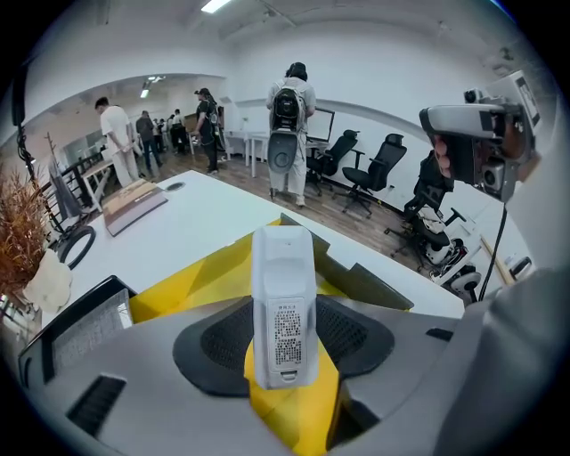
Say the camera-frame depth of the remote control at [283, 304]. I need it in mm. About 87 millimeters
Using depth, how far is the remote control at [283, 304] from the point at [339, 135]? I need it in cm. About 269.6 centimeters
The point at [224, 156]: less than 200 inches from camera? Yes
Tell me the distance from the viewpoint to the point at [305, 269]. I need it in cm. About 9.7 centimeters
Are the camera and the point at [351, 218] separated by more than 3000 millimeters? No
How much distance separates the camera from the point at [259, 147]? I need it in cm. About 283.9 centimeters
